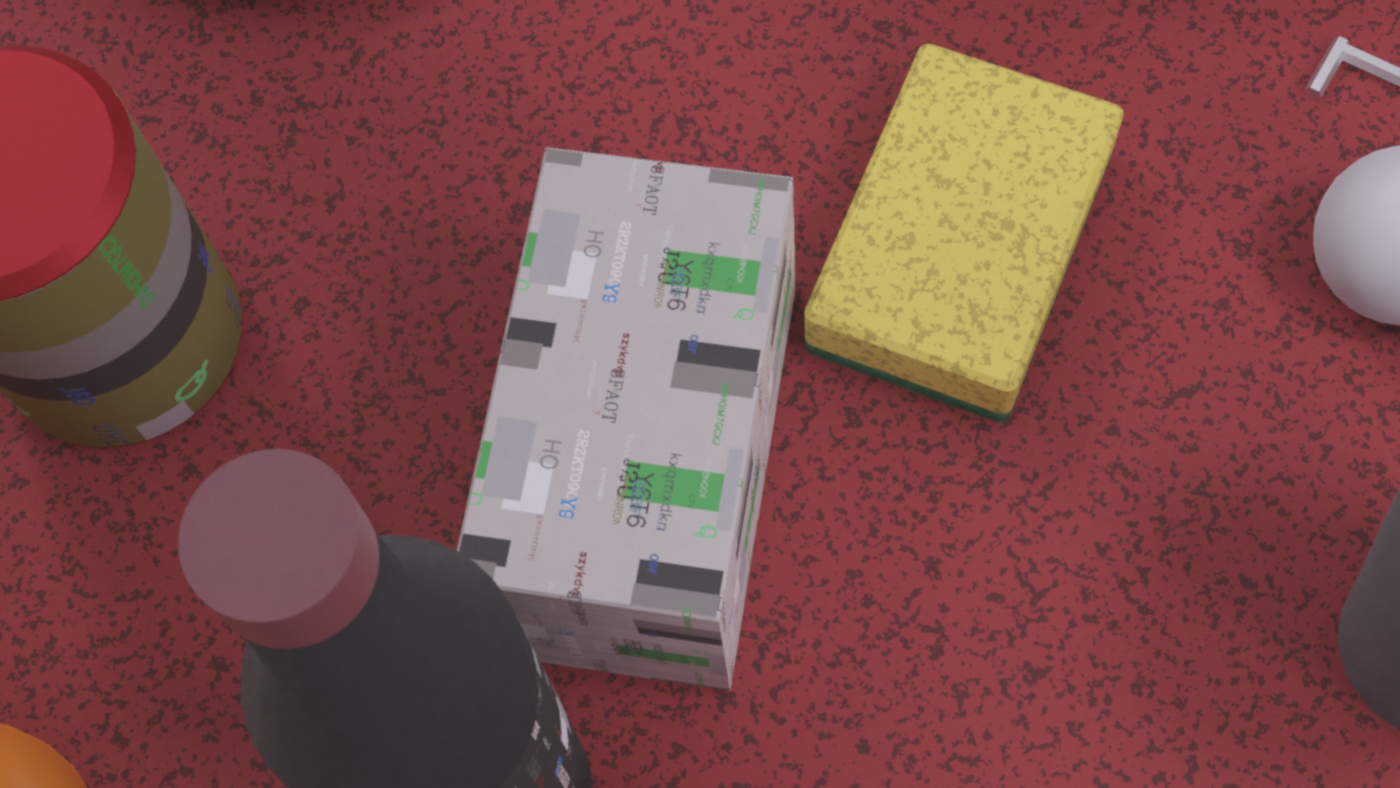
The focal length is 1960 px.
Question: how far away is the bottle at <368, 641> from the camera in this shot
Report lengths in millimetres. No need to be exact. Answer in a sentence.
Answer: In this image, the depth of the bottle at <368, 641> is roughly 348 mm.

Question: How far is the sponge at <962, 232> to the box at <636, 413>, in millimetres? No need to be exact. Answer in a sentence.
Answer: The actual distance between the sponge at <962, 232> and the box at <636, 413> is close to 124 mm.

Question: So how far away from us is the sponge at <962, 232> in this picture, in millimetres? No need to be exact. Answer in a sentence.
Answer: The distance between the lens and the sponge at <962, 232> is 564 mm.

Question: Camera-to-can at <100, 266> range, in millimetres? No need to be exact. Answer in a sentence.
Answer: In this image, the depth of the can at <100, 266> is roughly 494 mm.

Question: So how far away from us is the spot at pixel <897, 331> in this picture, in millimetres? No need to be exact. Answer in a sentence.
Answer: The estimated depth of the spot at pixel <897, 331> from the camera is 553 mm.

Question: How far into the scene is the box at <636, 413>, counting from the camera, in millimetres? No need to be exact. Answer in a sentence.
Answer: In this image, the depth of the box at <636, 413> is roughly 498 mm.

Question: What depth does the camera see the spot at pixel <646, 268> at, in millimetres? No need to be exact. Answer in a sentence.
Answer: From the lens, the spot at pixel <646, 268> is about 514 mm away.

